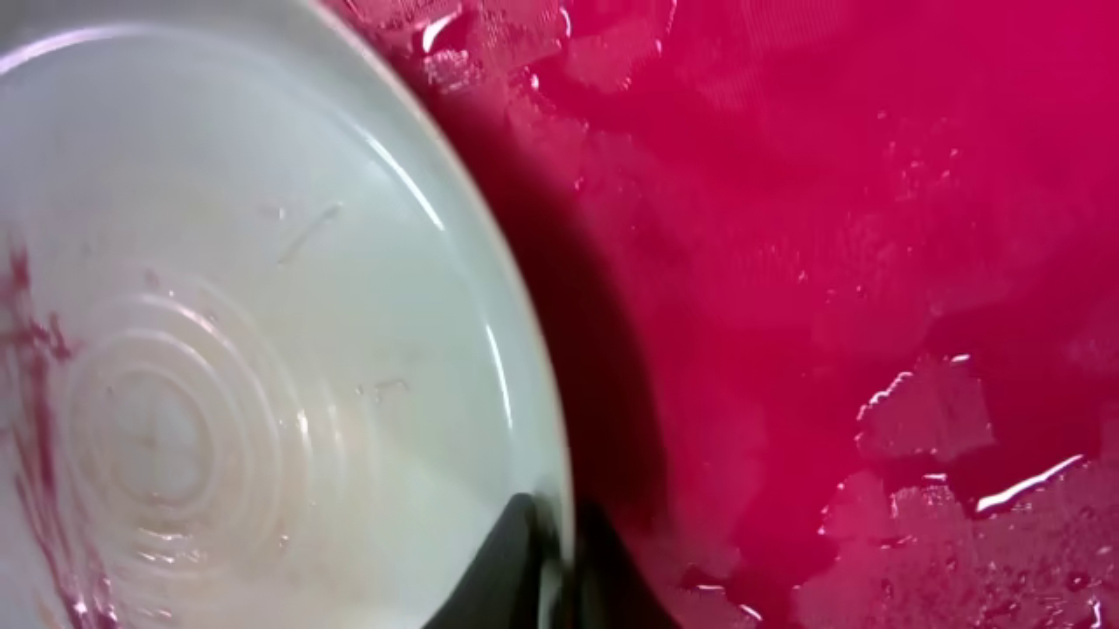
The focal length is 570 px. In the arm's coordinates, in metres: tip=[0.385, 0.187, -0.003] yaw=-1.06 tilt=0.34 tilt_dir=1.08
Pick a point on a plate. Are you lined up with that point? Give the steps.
Plate: at (292, 402)
Spot straight below the gripper: (561, 499)
Error right in the picture ≈ -0.054 m
Error up in the picture ≈ 0.014 m
Picture right, in the arm's axes = (cos(yaw), sin(yaw)) = (cos(-1.06), sin(-1.06)) = (0.489, -0.872)
Picture up, in the arm's axes = (-sin(yaw), cos(yaw)) = (0.872, 0.489)
Move = error right × picture right + error up × picture up = -0.054 × (0.489, -0.872) + 0.014 × (0.872, 0.489) = (-0.014, 0.054) m
New position = tip + move = (0.385, 0.187) + (-0.014, 0.054) = (0.371, 0.241) m
Distance to move = √((-0.014)² + 0.054²) = 0.056 m
Lined up (within 0.02 m)? 0.056 ≥ 0.02, so no
